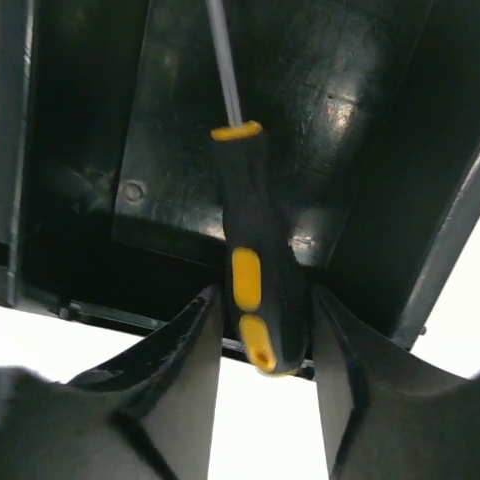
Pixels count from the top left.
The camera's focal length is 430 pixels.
the bin seen at (57, 149) left or right of hand: Left.
fingertips to the bin seen at (57, 149) along approach axis: 1.5 cm.
the screwdriver seen at (251, 225) sideways distance from gripper: 0.5 cm left.
